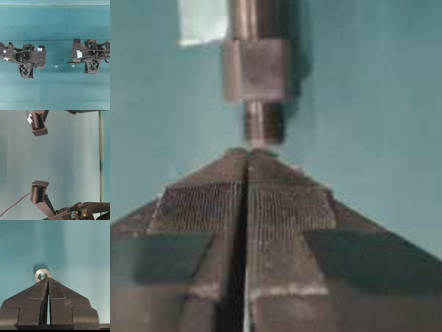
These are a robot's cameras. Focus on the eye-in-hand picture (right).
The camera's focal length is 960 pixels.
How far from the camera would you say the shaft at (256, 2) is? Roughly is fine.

around 22 cm

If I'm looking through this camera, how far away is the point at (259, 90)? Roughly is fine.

around 22 cm

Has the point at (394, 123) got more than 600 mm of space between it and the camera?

no

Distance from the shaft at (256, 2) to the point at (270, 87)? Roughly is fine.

around 2 cm

